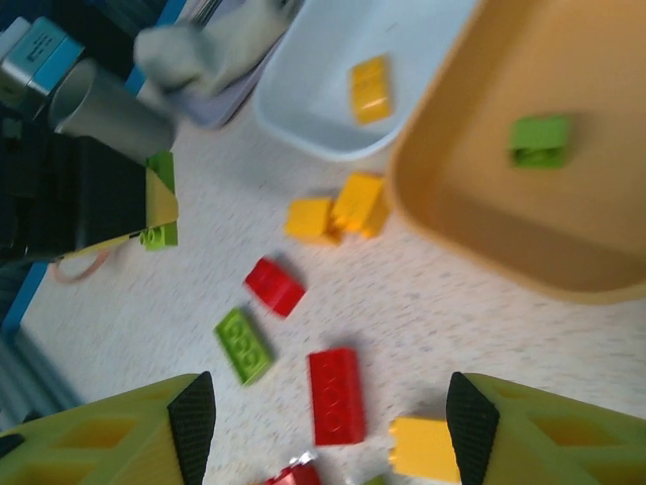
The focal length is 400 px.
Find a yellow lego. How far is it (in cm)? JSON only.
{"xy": [370, 75], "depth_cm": 35.0}
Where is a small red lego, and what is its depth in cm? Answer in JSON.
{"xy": [335, 383], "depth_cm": 27.9}
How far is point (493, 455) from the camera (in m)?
0.07
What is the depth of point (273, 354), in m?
0.34
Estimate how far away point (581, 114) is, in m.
0.27
